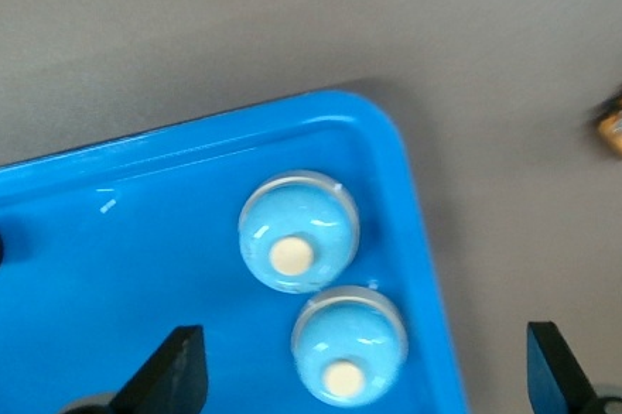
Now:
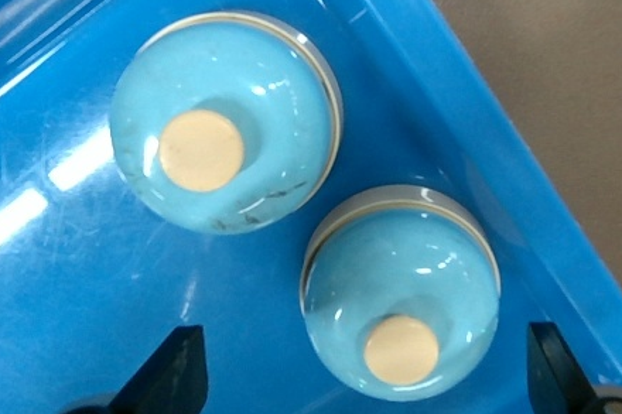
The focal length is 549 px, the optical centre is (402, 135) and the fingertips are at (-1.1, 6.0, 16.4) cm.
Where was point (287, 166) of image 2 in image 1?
[324, 272]
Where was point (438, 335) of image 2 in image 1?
[364, 377]
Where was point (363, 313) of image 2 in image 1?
[329, 354]
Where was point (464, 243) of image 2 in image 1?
[390, 333]
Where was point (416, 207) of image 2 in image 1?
[373, 306]
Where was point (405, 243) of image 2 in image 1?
[361, 324]
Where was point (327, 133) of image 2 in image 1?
[347, 258]
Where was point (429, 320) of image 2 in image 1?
[361, 367]
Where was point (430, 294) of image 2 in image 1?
[366, 355]
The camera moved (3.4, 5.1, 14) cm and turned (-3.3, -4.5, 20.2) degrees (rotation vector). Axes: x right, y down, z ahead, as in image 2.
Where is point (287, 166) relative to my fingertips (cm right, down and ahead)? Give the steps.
In image 1: (324, 272)
Lens distortion: small
With the camera's turn undone = (324, 272) rotated by (3.3, 4.5, -20.2) degrees = (413, 250)
Shift in x = 413 - 287 = 126 px
Pixels from centre = 413 - 402 = 11 px
Depth = (focal length · move right - pixels from centre · move ahead) / shift = (549 · 3.4 - 11 · 14) / 126 = (1866.6 - 154) / 126 = 1712.6 / 126 = 13.6 cm
Right of the camera = (x - centre x) · depth / focal length = (287 - 402) · 13.6 / 549 = -2.8 cm
Down from the camera = (y - centre y) · depth / focal length = (166 - 135) · 13.6 / 549 = 0.8 cm
From the fingertips = (right, down, depth) - fingertips = (-2.8, 0.8, 13.6) - (-1.1, 6.0, 16.4) = (-1.7, -5.2, -2.8) cm
Between the fingers? no
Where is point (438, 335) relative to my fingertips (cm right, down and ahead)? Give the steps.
In image 1: (364, 377)
Lens distortion: small
With the camera's turn undone = (364, 377) rotated by (3.3, 4.5, -20.2) degrees = (485, 332)
Shift in x = 485 - 438 = 47 px
Pixels from centre = 485 - 402 = 83 px
Depth = (focal length · move right - pixels from centre · move ahead) / shift = (549 · 3.4 - 83 · 14) / 47 = (1866.6 - 1162) / 47 = 704.6 / 47 = 15.0 cm
Right of the camera = (x - centre x) · depth / focal length = (438 - 402) · 15.0 / 549 = 1.0 cm
Down from the camera = (y - centre y) · depth / focal length = (335 - 135) · 15.0 / 549 = 5.5 cm
From the fingertips = (right, down, depth) - fingertips = (1.0, 5.5, 15.0) - (-1.1, 6.0, 16.4) = (2.1, -0.5, -1.4) cm
Between the fingers? maybe
